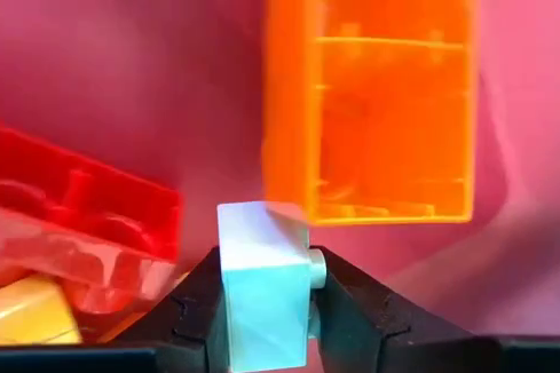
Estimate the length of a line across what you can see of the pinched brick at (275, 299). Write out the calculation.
True size ≈ 4.2 cm
Endpoints: (267, 205), (282, 368)
Size in the image = sqrt((282 - 267)^2 + (368 - 205)^2) = 164 px
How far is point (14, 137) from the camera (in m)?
0.107
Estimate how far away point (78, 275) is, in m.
0.098
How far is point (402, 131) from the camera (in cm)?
9.0
